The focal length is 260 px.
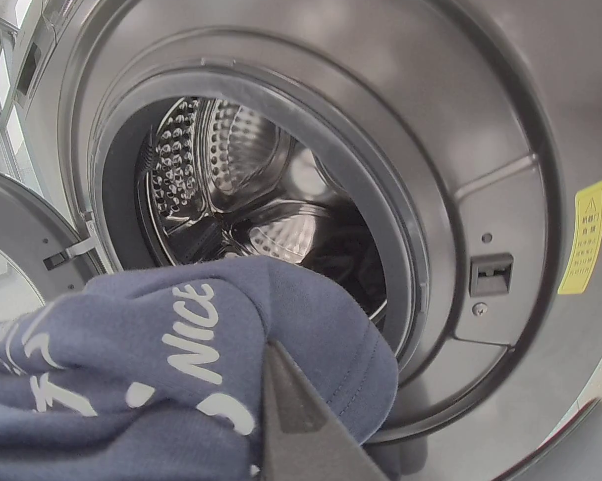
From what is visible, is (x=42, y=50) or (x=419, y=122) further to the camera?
(x=42, y=50)

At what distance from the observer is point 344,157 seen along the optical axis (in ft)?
0.382

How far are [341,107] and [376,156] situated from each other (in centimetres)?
2.7

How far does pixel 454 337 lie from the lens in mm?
145

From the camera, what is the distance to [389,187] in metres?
0.118

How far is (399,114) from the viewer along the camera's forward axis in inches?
4.04

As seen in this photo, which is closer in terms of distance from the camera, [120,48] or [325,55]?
[325,55]

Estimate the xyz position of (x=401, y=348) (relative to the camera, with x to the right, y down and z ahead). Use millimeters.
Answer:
(65, 68, 160)

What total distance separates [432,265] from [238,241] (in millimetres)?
476

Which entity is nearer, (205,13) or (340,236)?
(205,13)

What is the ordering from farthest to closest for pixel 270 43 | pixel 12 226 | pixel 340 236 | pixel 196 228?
pixel 196 228, pixel 340 236, pixel 12 226, pixel 270 43

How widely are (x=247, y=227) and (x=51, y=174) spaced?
381mm

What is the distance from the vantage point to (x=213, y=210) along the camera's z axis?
0.551 metres

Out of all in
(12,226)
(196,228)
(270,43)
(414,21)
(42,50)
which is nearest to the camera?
(414,21)

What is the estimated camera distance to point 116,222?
0.236m

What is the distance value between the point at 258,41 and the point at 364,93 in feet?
0.188

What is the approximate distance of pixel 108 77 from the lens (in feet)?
0.447

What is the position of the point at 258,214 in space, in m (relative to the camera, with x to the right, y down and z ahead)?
(-0.083, -0.053, 0.511)

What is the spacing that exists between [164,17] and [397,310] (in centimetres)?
22.2

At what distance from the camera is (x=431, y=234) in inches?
4.82

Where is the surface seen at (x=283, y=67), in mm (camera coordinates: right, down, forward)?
(-5, -81, 105)

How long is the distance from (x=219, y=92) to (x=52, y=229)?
280mm

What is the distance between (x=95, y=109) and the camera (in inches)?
6.16
